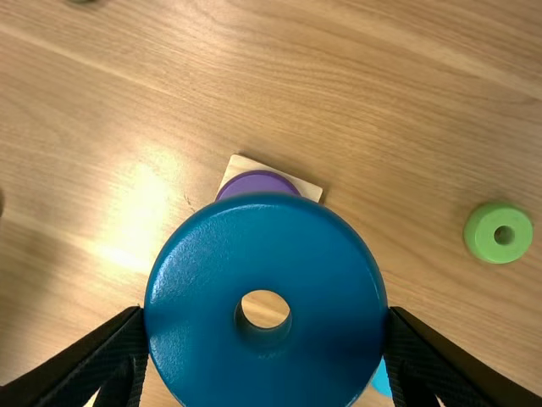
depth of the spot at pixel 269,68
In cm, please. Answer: Its depth is about 28.8 cm.
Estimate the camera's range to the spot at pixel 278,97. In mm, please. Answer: About 291 mm from the camera.
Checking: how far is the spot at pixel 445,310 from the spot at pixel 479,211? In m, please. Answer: Around 0.099 m.
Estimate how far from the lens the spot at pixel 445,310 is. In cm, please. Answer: Maybe 30.9 cm.
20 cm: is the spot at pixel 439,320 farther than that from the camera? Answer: Yes.
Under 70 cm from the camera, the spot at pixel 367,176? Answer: Yes.
